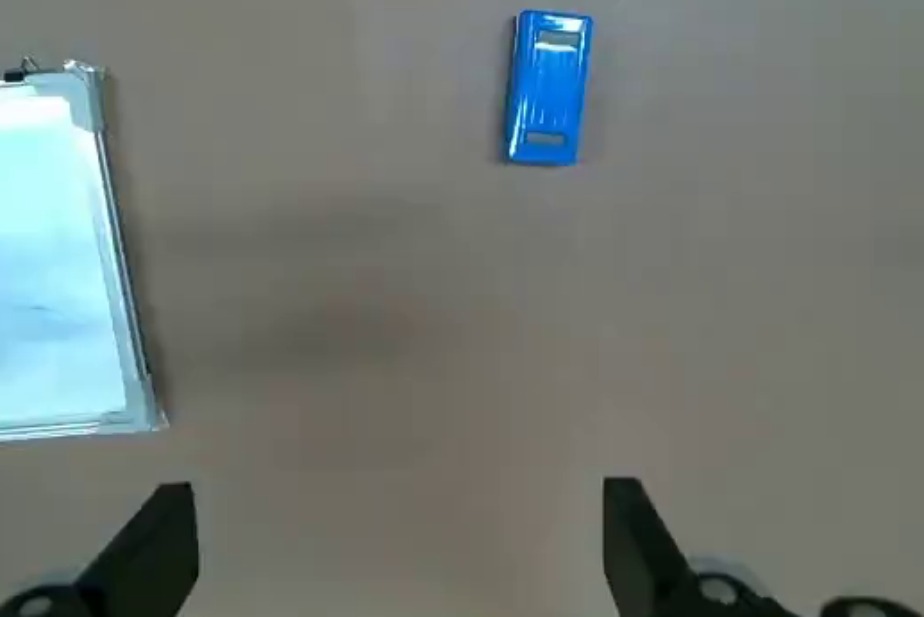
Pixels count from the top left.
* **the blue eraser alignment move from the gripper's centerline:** 8.7 cm to the right; 15.8 cm up
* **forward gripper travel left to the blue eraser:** 36.3 cm
